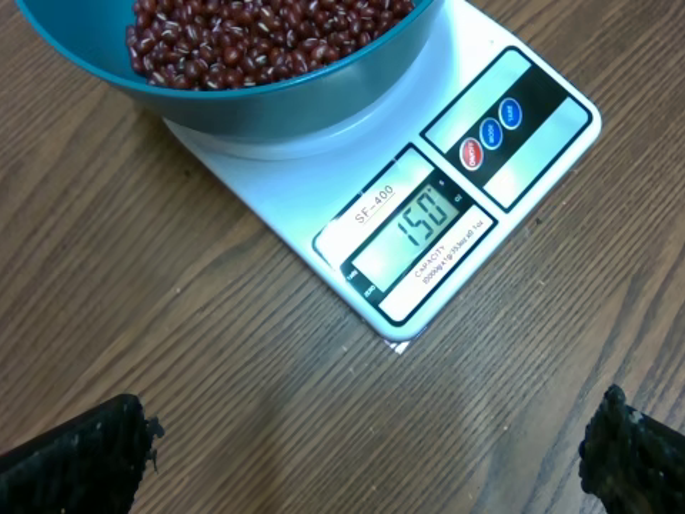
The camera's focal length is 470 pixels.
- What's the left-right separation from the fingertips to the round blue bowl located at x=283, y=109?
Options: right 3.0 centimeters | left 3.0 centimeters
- left 3.0 centimeters
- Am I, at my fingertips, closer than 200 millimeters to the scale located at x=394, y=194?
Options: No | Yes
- Yes
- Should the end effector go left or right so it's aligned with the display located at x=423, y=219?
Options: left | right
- right
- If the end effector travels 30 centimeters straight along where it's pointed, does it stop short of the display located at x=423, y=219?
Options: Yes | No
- No
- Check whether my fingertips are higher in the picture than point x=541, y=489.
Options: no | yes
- yes
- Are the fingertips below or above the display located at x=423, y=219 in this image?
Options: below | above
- below
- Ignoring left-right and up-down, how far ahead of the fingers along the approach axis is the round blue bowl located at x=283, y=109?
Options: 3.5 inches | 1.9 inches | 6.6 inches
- 3.5 inches
